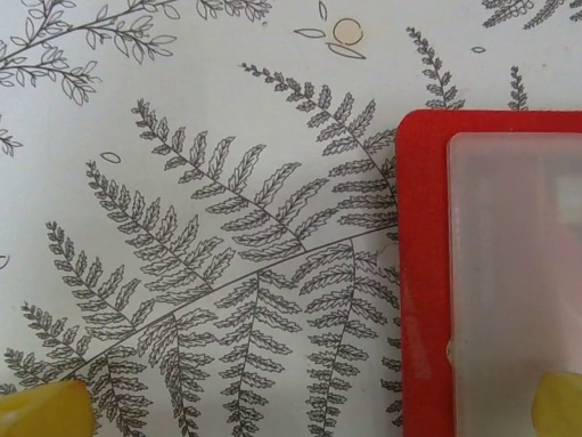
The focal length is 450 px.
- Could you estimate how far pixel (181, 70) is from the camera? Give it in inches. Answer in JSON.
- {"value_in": 4.5}
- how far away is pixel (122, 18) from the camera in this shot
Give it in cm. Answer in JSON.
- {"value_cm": 11.7}
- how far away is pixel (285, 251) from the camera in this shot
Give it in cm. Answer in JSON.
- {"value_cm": 11.0}
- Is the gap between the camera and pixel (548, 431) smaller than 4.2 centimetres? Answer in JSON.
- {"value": false}
